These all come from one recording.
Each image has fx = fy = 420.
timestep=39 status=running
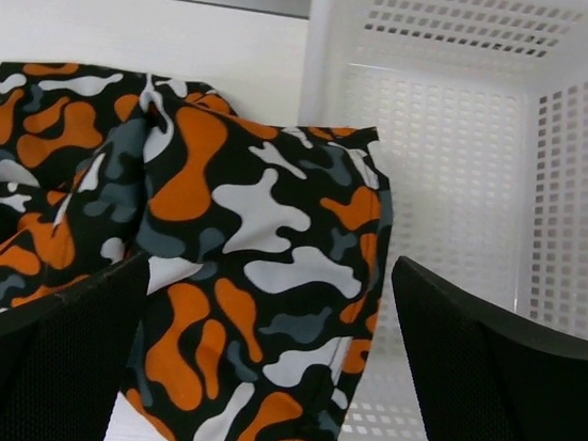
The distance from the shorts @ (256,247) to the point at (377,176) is 0.089 meters.
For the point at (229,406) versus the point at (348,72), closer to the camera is the point at (229,406).
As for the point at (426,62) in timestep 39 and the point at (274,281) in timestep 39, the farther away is the point at (426,62) in timestep 39.
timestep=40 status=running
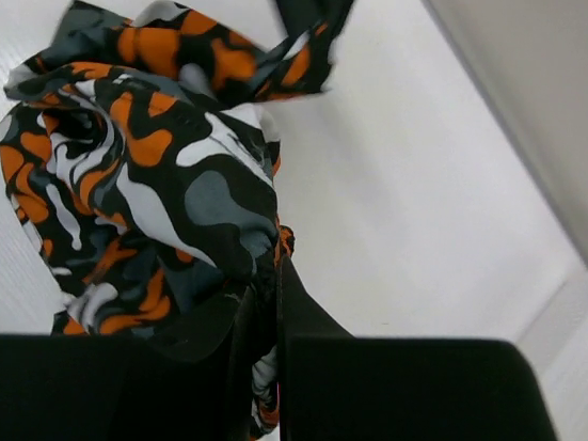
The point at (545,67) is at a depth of 0.511 meters.
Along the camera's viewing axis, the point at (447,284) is 0.511 meters out.
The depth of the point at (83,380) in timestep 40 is 0.030 meters.
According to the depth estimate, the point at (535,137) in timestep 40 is 0.579 meters from the camera.
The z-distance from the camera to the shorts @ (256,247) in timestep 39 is 0.217 meters.
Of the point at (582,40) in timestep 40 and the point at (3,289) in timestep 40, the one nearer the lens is the point at (3,289) in timestep 40.
